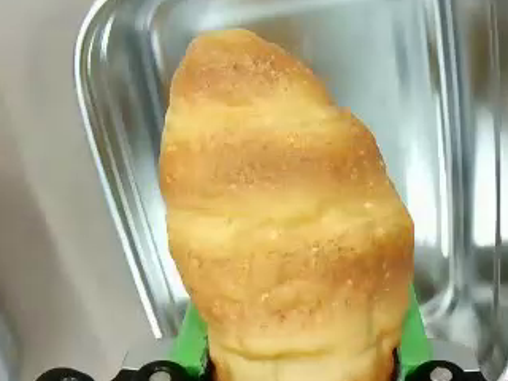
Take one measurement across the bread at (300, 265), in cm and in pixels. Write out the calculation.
Real span ≈ 4.7 cm
Opposite edges: (180, 275), (412, 257)
Apparent span = √((412 − 180)² + (275 − 257)²) = 233 px
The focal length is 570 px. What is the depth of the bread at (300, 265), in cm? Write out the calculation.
Depth = focal length × real span ÷ apparent span = 570 × 4.7 ÷ 233 = 11.5 cm
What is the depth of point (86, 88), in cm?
14.9
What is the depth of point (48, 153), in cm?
21.3
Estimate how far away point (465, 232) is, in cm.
22.3
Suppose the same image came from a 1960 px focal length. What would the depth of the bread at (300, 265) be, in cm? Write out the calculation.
Depth = focal length × real span ÷ apparent span = 1960 × 4.7 ÷ 233 = 39.5 cm
